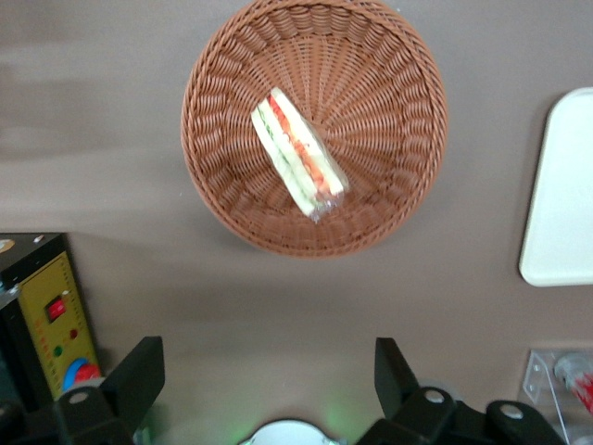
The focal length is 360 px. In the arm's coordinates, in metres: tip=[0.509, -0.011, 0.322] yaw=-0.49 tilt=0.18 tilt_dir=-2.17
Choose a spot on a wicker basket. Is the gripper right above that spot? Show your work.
Wicker basket: pixel (359, 73)
Where the gripper would land: (292, 181)
Gap right in the image ~ 0.078 m
Gap up in the image ~ 0.129 m
Image right, in the arm's axes = (cos(yaw), sin(yaw)) = (cos(-0.49), sin(-0.49)) = (0.882, -0.471)
Image up, in the arm's axes = (-sin(yaw), cos(yaw)) = (0.471, 0.882)
Move = gap right * image right + gap up * image up = 0.078 * (0.882, -0.471) + 0.129 * (0.471, 0.882) = (0.130, 0.077) m
New position = tip + move = (0.509, -0.011) + (0.130, 0.077) = (0.639, 0.066) m
Length of the move = sqrt(0.130**2 + 0.077**2) = 0.151 m
Lined up (within 0.02 m)? 0.151 >= 0.02, so no
